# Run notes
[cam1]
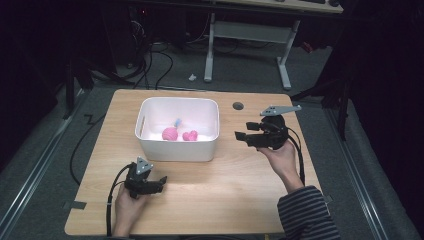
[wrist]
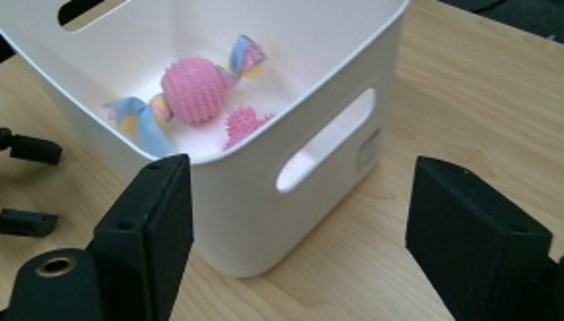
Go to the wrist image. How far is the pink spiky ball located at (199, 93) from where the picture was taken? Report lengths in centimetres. around 36.3 cm
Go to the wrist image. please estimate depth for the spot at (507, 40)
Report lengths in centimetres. around 42.4 cm
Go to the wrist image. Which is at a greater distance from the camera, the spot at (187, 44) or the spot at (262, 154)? the spot at (187, 44)
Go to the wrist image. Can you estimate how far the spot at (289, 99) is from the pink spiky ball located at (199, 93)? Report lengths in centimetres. around 8.3 cm
